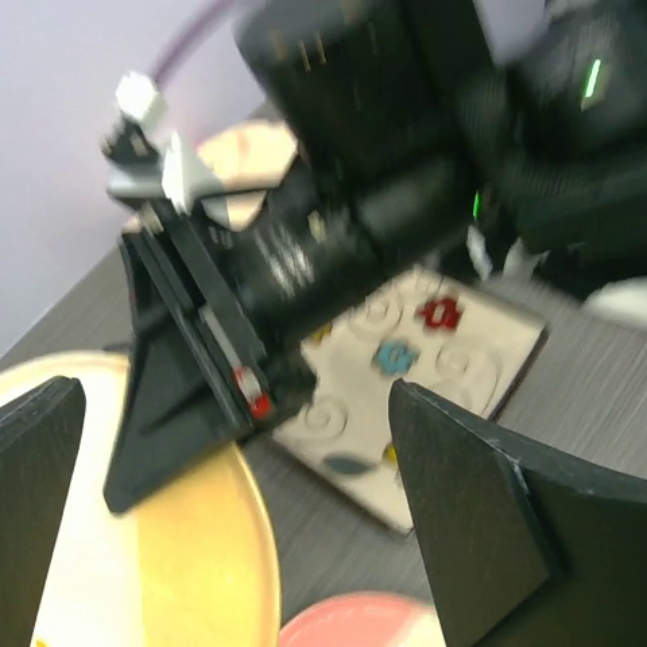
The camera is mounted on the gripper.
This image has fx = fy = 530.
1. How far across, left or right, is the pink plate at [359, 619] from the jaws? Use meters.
The horizontal offset in the image from the tool tip to the pink plate at [359, 619] is 0.085 meters right.
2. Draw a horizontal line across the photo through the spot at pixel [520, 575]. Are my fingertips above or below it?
The fingertips appear above the spot at pixel [520, 575] in the photo.
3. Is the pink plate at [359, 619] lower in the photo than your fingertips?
Yes.
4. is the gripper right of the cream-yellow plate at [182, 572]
yes
